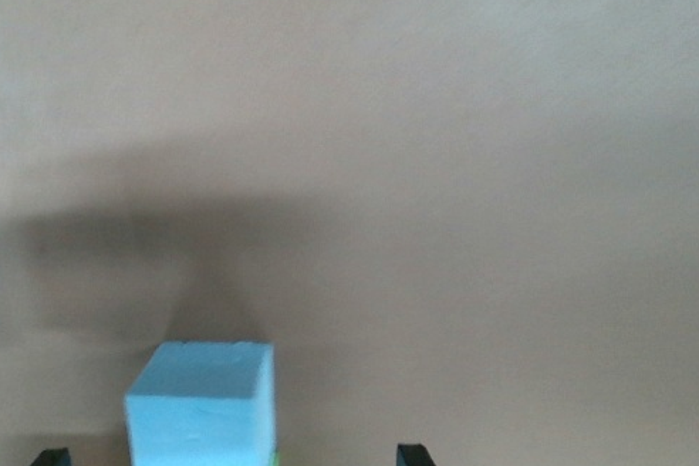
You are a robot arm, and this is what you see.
Which way to the light blue block located at <201, 404> from the tool tip, left or right?
A) right
B) left

B) left

What advance is still needed to bring the fingertips level with the light blue block located at <201, 404>?
A) 36 mm
B) 63 mm

B) 63 mm

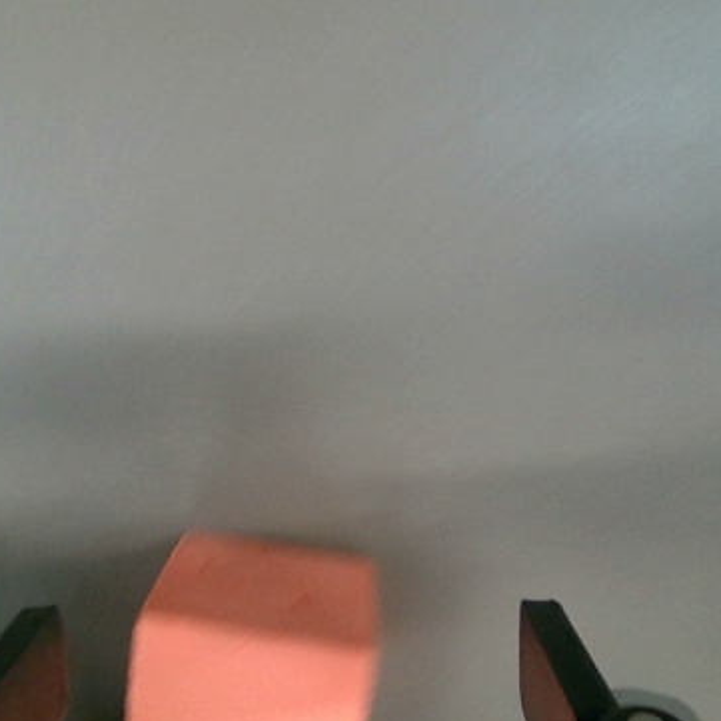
Which way to the orange block located at <256, 632> from the tool tip, left or right?
A) right
B) left

B) left

What advance is still needed to bring the fingertips level with the orange block located at <256, 632>?
A) 157 mm
B) 90 mm
C) 52 mm
D) 30 mm

D) 30 mm

